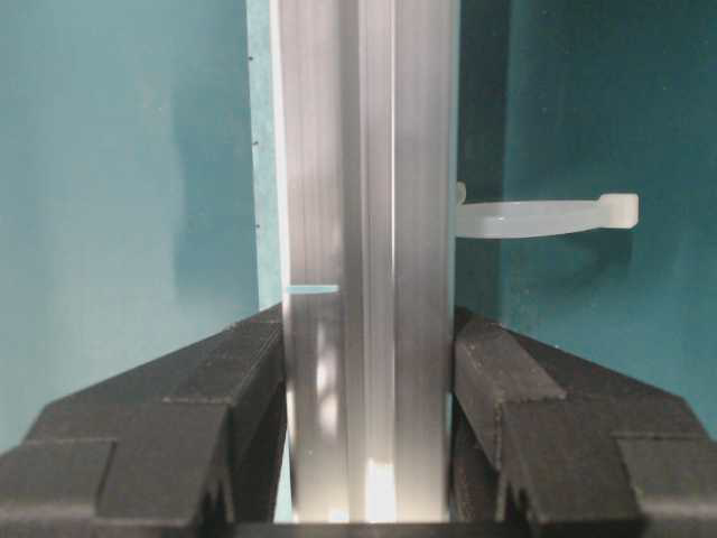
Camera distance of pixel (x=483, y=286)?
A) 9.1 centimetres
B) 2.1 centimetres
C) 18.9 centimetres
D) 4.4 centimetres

C)

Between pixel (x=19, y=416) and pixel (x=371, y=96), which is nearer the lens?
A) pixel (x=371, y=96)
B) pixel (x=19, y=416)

A)

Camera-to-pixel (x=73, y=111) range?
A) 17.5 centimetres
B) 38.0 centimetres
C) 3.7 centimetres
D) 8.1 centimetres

A)

